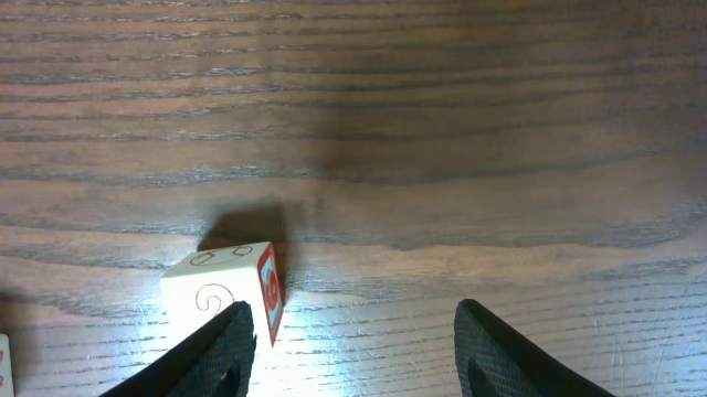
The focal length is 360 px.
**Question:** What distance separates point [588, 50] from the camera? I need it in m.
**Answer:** I'd estimate 0.137 meters.

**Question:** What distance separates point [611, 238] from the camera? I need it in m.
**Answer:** I'd estimate 0.147 meters.

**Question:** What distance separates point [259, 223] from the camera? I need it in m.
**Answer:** I'd estimate 0.138 meters.

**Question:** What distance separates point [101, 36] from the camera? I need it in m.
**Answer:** I'd estimate 0.126 meters.

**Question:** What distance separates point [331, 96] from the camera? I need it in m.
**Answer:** I'd estimate 0.133 meters.

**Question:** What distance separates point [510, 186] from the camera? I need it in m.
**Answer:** I'd estimate 0.142 meters.

